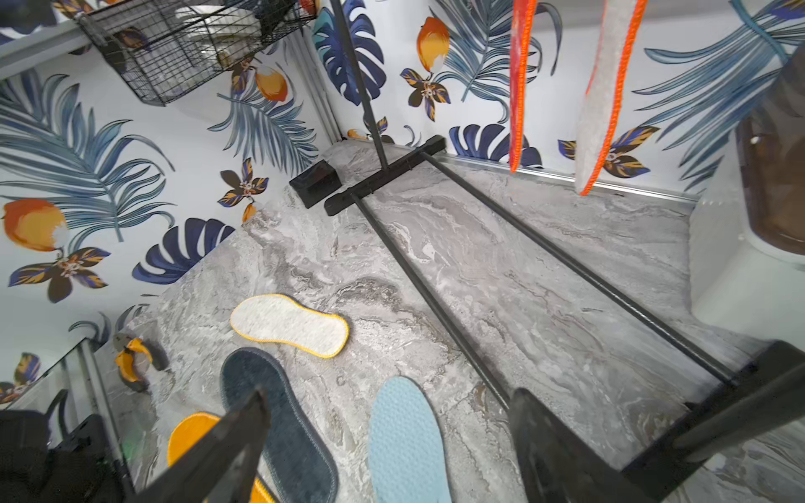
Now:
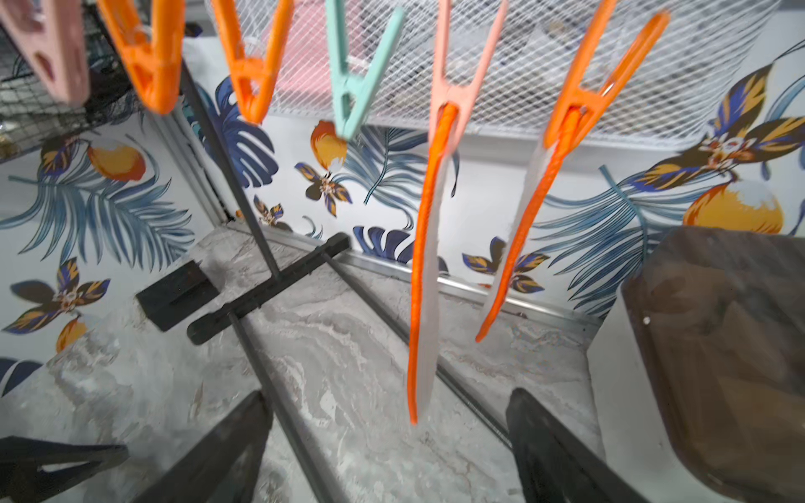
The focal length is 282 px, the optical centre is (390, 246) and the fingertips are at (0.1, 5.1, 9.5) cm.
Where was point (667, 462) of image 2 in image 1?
[742, 247]
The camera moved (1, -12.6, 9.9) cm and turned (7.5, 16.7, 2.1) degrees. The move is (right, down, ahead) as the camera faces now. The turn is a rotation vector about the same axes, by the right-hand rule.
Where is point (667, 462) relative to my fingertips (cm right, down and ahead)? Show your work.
Same point in image 1: (742, 247)
Lens distortion: small, but non-square pixels can throw off triangulation
Depth by eye ~ 21.3 cm
Right of the camera ~ 21.0 cm
Down from the camera ~ 15.3 cm
From the fingertips = (right, down, depth) - fingertips = (21.0, 15.3, 21.3) - (0.1, 5.1, 9.5) = (20.9, 10.2, 11.8) cm
If I closed now, would that point be between the fingertips? no
